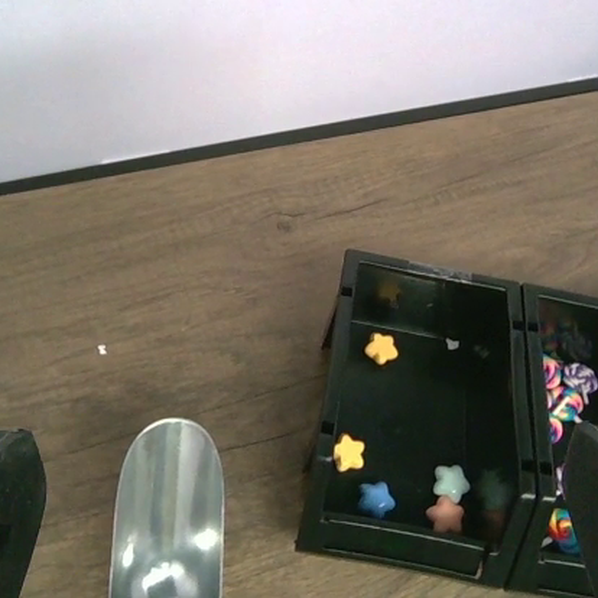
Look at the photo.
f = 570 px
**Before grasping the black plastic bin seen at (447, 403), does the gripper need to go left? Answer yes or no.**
No.

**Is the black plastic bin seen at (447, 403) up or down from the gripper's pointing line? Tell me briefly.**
Shift down.

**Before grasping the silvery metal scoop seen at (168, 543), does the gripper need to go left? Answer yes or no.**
Yes.

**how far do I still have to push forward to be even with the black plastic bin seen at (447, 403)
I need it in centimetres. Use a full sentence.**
Measured along the approach axis, the fingertips are short of the black plastic bin seen at (447, 403) by 25.3cm.

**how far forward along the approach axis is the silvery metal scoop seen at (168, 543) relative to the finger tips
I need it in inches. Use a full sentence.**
For the fingertips to be even with the silvery metal scoop seen at (168, 543), the arm must advance 5.5in.

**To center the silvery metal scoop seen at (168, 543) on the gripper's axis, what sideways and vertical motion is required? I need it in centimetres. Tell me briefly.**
Move 7.3cm left and 20.0cm down.

